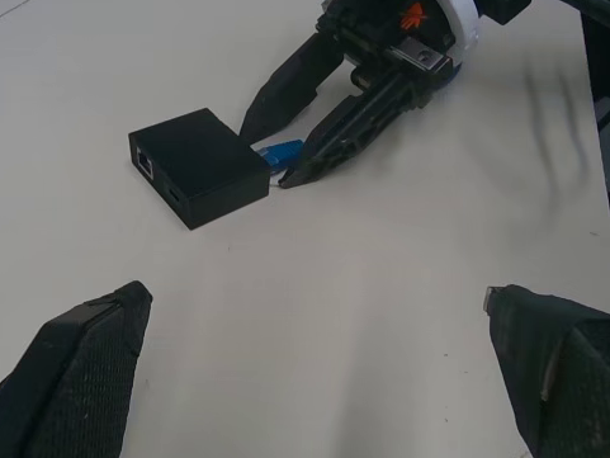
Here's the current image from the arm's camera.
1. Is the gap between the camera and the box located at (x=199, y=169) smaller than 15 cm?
no
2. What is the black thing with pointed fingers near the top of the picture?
It's a robot gripper.
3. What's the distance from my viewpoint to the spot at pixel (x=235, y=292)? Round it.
21 cm
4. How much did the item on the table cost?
I can't tell its price from the photo.
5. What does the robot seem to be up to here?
Handling a cable plug
